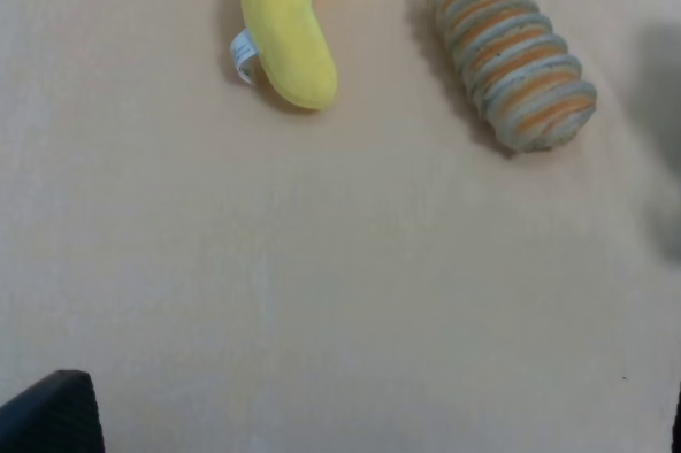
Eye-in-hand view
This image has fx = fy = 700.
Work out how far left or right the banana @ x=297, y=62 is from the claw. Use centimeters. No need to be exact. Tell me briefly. 4 centimetres to the left, more or less.
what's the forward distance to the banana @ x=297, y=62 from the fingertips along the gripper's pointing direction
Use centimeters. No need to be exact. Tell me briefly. Approximately 33 centimetres.
